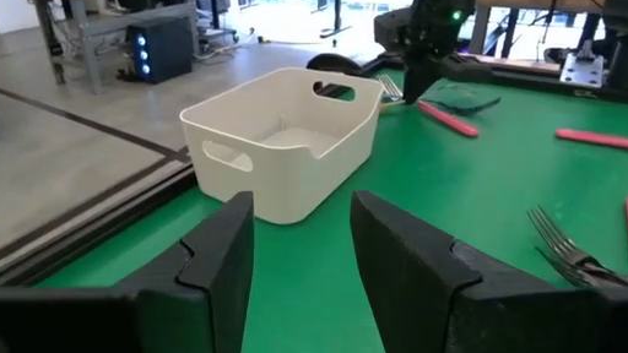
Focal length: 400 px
How far does the white bin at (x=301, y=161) sit from the gripper fingertips? Answer in millimetres.
213 millimetres.
